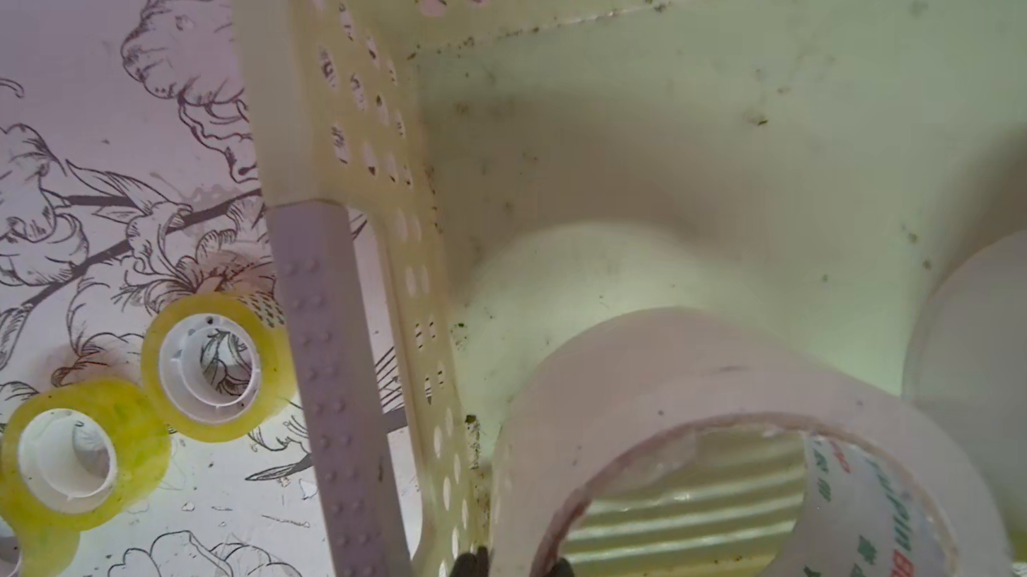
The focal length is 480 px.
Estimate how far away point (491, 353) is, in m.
0.169
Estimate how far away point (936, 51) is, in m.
0.155
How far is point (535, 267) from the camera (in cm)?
16.5
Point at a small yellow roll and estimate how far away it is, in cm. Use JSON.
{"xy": [219, 384], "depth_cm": 17.8}
